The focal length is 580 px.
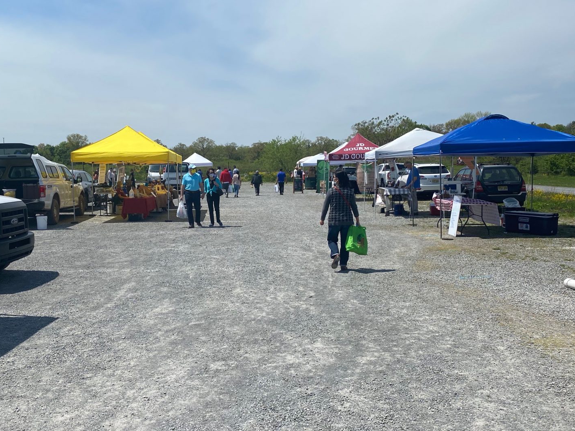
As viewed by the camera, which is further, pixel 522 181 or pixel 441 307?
pixel 522 181

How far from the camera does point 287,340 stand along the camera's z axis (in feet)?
18.9

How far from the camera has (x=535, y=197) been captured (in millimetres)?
25964

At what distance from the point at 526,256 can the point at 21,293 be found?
8705mm

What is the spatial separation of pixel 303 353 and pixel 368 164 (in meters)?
25.0

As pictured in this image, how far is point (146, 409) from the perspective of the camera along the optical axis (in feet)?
13.3

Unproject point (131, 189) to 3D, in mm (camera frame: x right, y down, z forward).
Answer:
(-5325, -893, 19406)

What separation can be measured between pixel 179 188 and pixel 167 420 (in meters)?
21.8

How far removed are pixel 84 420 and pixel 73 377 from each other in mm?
867

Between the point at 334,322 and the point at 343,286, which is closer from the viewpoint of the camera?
the point at 334,322

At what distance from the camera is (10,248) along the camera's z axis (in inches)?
325

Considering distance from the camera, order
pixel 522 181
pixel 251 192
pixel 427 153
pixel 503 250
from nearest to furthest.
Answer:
pixel 503 250 < pixel 427 153 < pixel 522 181 < pixel 251 192

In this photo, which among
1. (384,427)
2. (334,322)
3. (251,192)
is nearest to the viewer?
(384,427)

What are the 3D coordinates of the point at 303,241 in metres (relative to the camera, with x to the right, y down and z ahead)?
(0.35, 0.59, 13.08)

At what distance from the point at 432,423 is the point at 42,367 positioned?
321cm

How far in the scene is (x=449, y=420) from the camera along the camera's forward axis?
3.99 metres

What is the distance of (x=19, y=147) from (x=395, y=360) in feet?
47.0

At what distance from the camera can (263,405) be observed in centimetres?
419

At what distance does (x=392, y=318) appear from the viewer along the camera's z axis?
6.60 metres

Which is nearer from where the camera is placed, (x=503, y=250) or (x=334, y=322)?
(x=334, y=322)

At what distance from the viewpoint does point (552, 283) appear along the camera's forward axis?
865 cm

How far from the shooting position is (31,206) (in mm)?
16015

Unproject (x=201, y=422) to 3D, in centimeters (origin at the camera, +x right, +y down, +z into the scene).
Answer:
(-58, 140, 388)
